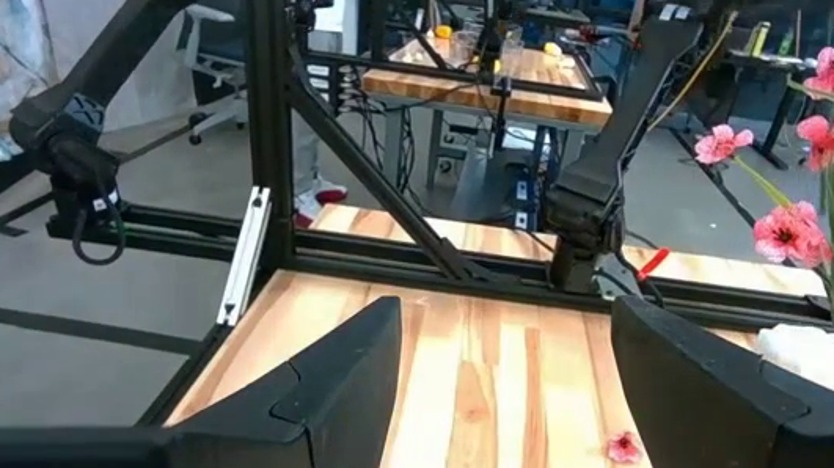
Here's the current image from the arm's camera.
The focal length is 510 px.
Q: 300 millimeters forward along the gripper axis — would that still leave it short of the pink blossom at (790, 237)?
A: No
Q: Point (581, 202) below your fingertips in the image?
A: No
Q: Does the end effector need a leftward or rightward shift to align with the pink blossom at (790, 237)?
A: Right
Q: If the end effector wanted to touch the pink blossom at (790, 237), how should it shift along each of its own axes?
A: 161 millimeters to the right, then 41 millimeters down, then 159 millimeters forward
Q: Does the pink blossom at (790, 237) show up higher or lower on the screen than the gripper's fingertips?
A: Higher
